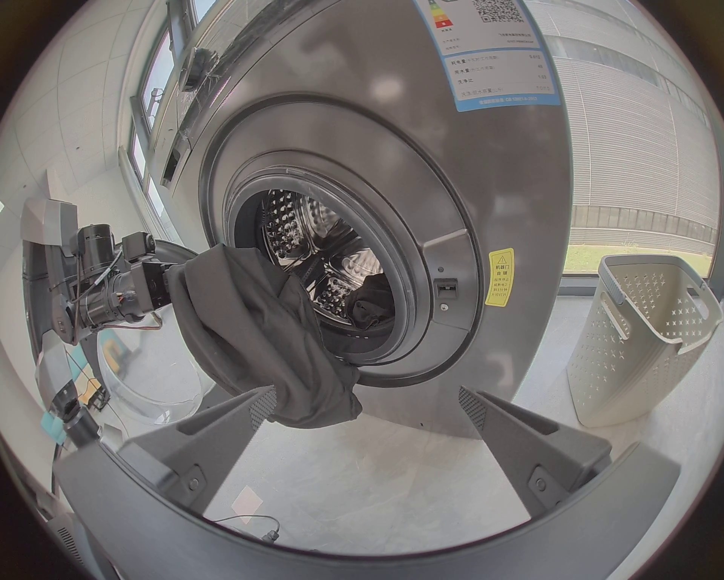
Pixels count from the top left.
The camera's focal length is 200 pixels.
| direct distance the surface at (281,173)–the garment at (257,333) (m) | 0.17 |
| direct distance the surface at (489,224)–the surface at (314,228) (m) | 0.55 |
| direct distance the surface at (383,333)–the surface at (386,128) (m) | 0.30 |
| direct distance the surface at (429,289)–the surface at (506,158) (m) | 0.13 |
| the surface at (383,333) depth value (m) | 0.35 |
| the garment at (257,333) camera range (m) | 0.19 |
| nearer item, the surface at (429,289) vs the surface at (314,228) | surface at (429,289) |
